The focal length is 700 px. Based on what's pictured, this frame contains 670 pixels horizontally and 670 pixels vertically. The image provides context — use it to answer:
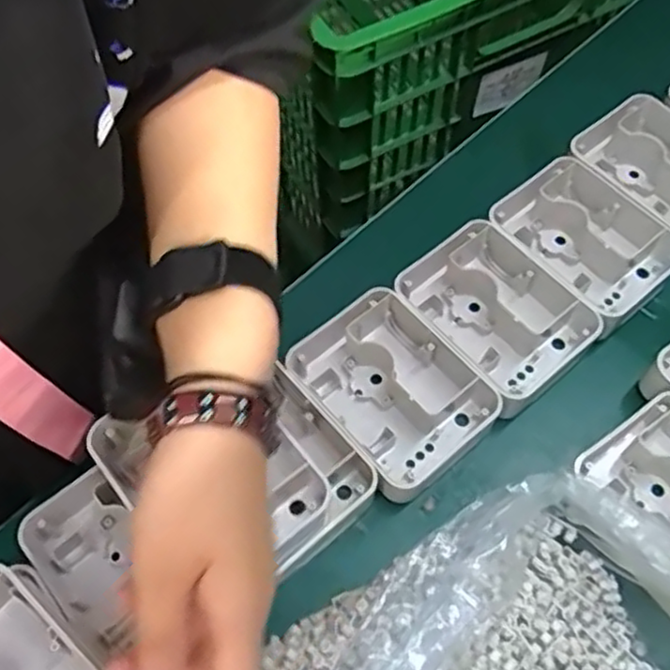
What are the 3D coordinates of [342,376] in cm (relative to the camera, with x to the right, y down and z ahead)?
(0.6, 3.0, 50.4)

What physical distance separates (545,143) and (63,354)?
411 mm

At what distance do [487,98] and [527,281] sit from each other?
12.36 inches

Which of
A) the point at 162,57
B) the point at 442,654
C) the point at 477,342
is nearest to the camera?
the point at 162,57

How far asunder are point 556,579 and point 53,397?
0.317 meters

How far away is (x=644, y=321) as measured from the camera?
1.748 ft

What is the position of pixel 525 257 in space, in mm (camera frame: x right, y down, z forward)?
(141, -57, 516)

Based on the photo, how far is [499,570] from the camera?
406mm

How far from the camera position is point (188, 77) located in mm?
313

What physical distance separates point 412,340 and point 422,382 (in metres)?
0.032

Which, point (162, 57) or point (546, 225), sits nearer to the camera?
point (162, 57)

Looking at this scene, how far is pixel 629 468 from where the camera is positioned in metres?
0.469

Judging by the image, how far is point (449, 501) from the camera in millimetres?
471

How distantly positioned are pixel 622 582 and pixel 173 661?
291 millimetres

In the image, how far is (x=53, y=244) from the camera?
271mm

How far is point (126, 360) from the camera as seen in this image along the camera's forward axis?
12.30 inches

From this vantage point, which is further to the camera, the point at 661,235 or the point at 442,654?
the point at 661,235

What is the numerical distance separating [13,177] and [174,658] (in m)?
0.177

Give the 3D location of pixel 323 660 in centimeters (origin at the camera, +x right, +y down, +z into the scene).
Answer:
(-0.7, 18.1, 38.9)

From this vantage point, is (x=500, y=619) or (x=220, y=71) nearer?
(x=220, y=71)

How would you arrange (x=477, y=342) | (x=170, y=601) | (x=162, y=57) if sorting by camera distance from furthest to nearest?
1. (x=477, y=342)
2. (x=162, y=57)
3. (x=170, y=601)

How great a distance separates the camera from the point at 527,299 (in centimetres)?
54.1

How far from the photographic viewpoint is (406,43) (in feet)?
2.090
